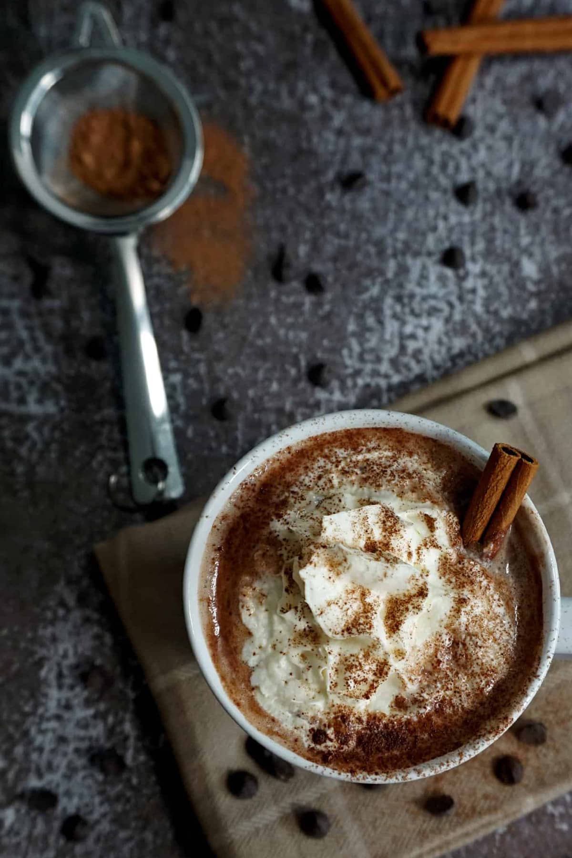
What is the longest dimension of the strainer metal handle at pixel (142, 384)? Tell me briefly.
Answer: About 9.0 centimetres, I think.
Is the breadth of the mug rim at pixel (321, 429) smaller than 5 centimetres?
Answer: No.
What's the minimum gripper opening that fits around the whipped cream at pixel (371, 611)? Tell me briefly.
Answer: My estimate is 7.3 centimetres.
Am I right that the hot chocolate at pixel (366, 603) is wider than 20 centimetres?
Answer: No.
